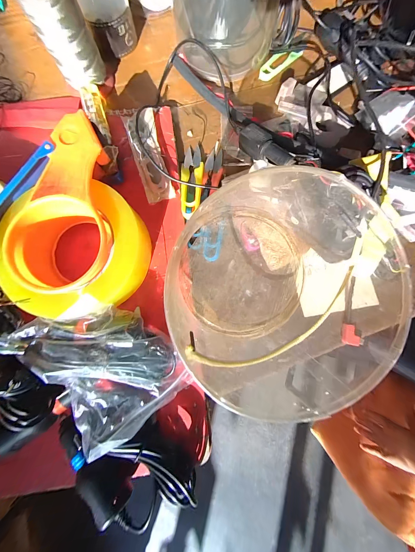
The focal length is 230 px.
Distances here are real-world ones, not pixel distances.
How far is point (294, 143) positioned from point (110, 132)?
0.678 feet

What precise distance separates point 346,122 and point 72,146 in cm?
29.3

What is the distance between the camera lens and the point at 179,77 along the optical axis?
27.1 centimetres

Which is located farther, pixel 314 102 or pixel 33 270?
pixel 314 102

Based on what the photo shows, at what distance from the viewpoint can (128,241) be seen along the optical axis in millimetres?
198

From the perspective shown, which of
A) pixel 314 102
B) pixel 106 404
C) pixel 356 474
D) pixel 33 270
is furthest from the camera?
pixel 356 474

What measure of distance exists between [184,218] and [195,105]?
6.14 inches

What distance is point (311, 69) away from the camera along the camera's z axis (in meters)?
0.28

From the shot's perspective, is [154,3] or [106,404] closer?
[106,404]

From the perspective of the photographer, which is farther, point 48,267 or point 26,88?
point 26,88

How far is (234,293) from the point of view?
237 mm

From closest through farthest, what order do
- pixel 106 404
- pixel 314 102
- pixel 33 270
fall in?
pixel 106 404, pixel 33 270, pixel 314 102

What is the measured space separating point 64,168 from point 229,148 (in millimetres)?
178

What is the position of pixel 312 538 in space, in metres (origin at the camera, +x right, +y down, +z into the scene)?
(0.369, 0.905, 0.884)

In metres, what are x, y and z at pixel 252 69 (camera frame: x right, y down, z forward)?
(0.059, -0.267, 0.269)

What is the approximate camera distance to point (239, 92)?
0.27m

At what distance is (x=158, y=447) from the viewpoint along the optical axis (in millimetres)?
209

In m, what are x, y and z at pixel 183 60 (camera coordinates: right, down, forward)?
(-0.029, -0.271, 0.262)

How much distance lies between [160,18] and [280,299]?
1.293 ft

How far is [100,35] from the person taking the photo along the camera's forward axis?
25.7 cm

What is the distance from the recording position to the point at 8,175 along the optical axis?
0.810 ft

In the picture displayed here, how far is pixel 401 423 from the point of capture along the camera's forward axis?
20.06 inches

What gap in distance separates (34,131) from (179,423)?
13.75 inches
